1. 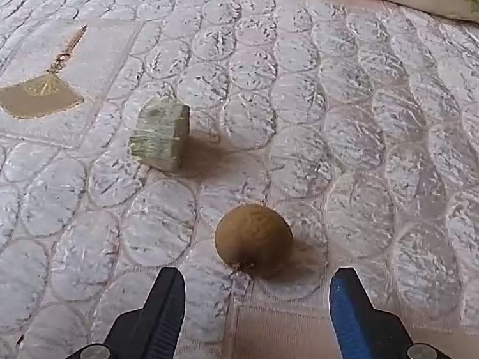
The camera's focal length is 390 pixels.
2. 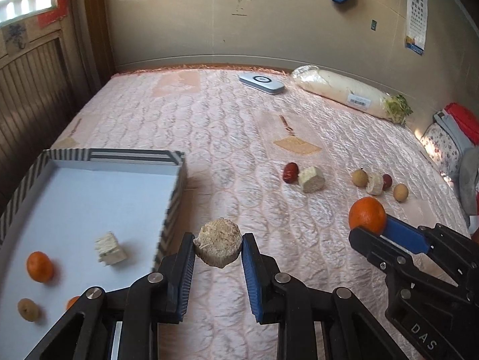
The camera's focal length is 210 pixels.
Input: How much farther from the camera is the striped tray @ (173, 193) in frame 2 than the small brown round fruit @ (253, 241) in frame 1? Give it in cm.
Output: 4.1 cm
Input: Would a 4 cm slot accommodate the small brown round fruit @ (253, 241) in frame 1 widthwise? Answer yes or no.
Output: yes
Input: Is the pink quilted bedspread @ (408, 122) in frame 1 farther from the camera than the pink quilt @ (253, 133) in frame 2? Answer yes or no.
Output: no
